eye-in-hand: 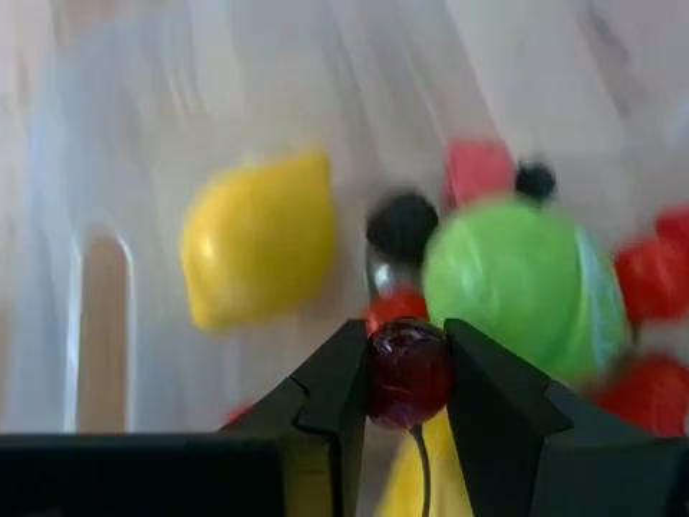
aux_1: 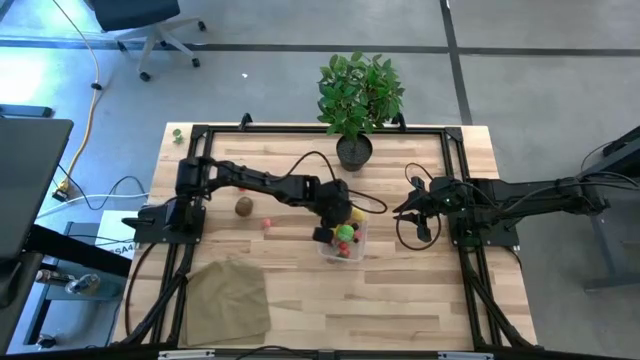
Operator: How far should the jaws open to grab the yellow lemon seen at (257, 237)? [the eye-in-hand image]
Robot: Approximately 44 mm.
